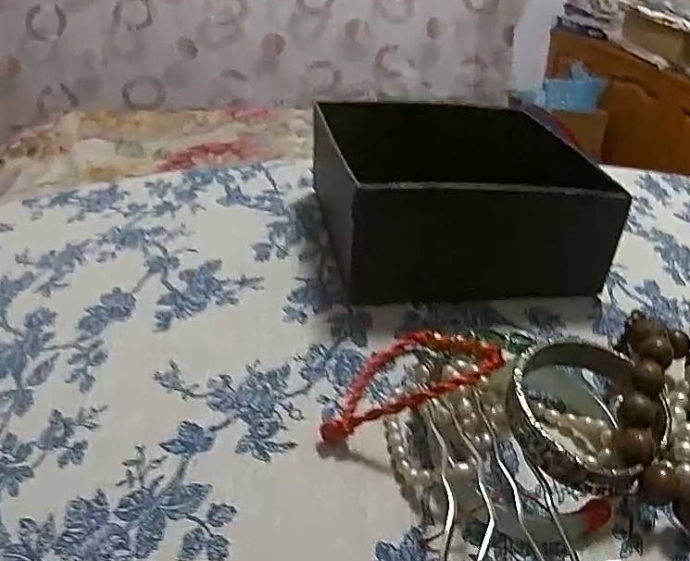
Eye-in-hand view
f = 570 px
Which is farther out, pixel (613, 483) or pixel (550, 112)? pixel (550, 112)
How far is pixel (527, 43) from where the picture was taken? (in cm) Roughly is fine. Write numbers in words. two hundred eighteen centimetres
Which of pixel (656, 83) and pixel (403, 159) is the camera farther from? pixel (656, 83)
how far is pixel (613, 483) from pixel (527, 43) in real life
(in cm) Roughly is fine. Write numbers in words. two hundred forty centimetres
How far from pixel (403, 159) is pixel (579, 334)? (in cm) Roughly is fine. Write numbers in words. fifteen centimetres
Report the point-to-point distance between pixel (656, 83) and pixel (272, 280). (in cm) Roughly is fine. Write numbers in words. one hundred eighty-four centimetres
